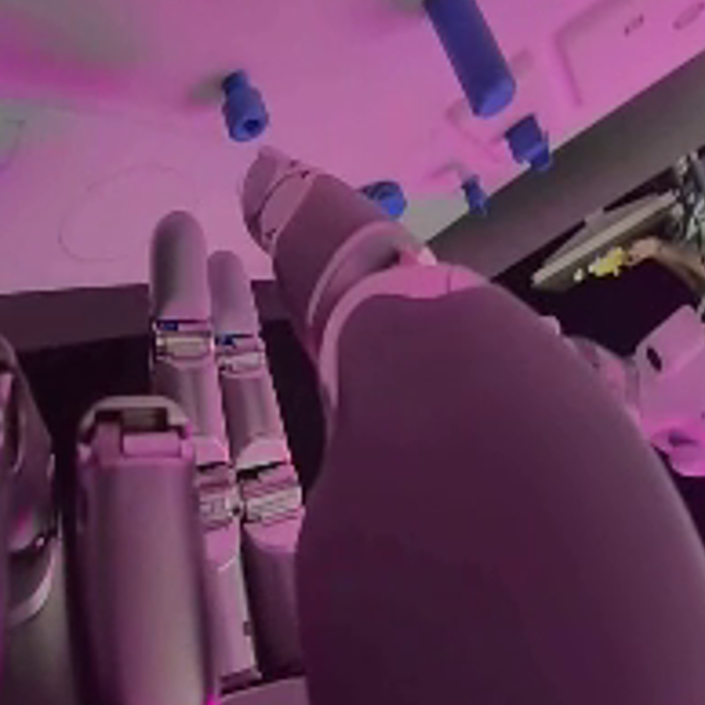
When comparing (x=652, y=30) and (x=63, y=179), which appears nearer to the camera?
(x=63, y=179)

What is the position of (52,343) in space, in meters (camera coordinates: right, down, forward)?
(-0.194, -0.007, 0.282)

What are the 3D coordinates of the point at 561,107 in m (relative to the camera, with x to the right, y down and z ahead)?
(0.135, -0.129, 0.288)

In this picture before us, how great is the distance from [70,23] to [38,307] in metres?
0.169

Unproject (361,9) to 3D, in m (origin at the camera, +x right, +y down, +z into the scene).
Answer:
(0.003, -0.098, 0.159)

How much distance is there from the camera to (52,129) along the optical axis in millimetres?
137

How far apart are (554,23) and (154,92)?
0.185 metres

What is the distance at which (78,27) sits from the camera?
0.367ft

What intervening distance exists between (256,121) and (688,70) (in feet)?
1.281

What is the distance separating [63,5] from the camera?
103 mm

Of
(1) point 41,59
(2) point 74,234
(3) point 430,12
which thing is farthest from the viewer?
(2) point 74,234

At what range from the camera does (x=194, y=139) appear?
0.181m

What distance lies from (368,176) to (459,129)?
2.27 inches

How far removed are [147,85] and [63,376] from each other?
215 millimetres

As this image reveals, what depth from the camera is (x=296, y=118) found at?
200 mm

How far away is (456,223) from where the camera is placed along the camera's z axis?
1.407 feet

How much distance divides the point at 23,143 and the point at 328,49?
0.363 feet

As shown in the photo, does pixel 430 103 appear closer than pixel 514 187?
Yes

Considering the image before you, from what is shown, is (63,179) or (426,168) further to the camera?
(426,168)

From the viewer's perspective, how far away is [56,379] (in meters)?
0.291

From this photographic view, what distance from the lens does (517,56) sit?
223mm

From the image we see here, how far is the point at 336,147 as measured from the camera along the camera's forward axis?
0.769ft

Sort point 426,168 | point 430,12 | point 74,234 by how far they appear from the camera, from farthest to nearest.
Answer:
1. point 426,168
2. point 74,234
3. point 430,12
